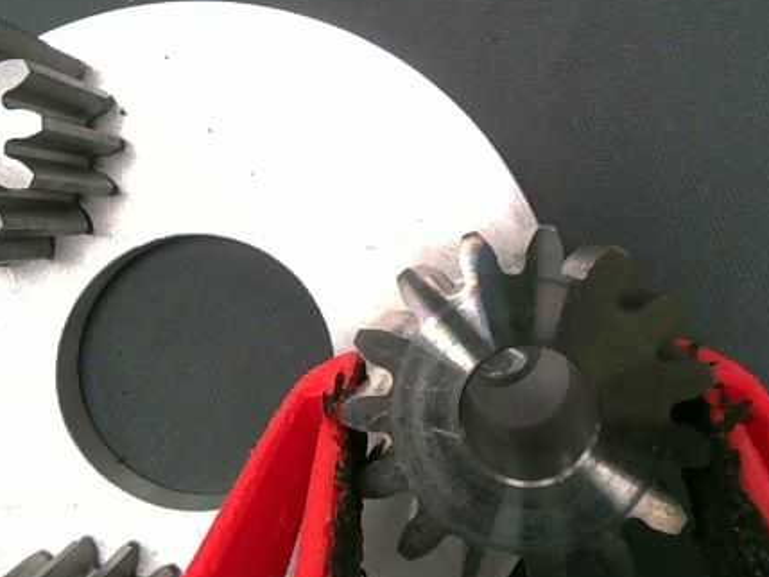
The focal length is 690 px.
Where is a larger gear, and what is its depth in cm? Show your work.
Pixel: (552, 439)
Edge pixels: (358, 390), (701, 435)
Size in pixels = sqrt((701 - 358)^2 + (435 - 390)^2) = 346 px
Real size: about 4.0 cm
Depth = focal length * real size / size in pixels = 690 * 4.0 / 346 = 8.0 cm
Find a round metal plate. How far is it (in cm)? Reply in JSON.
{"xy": [282, 138], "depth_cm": 12.7}
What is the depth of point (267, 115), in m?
0.128
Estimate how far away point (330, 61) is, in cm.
12.8
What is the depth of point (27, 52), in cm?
10.9
